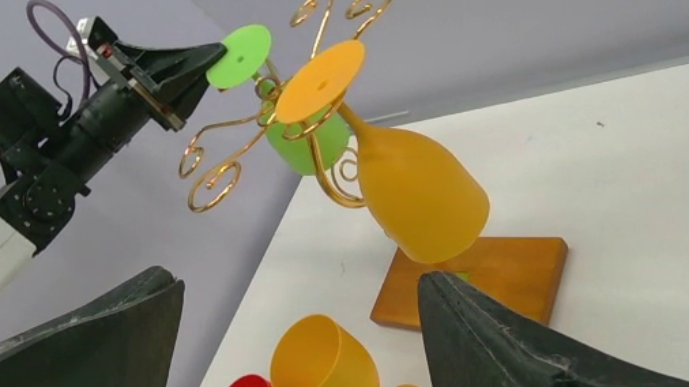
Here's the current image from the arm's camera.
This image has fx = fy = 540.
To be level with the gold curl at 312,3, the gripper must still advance 39 cm.
